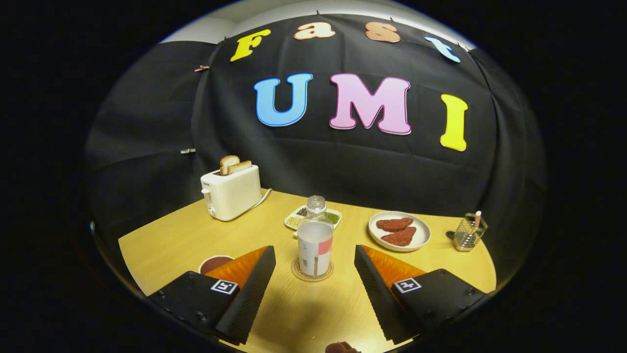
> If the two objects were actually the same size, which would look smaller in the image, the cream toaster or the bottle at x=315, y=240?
the cream toaster
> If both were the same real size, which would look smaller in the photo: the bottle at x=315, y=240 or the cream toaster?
the cream toaster
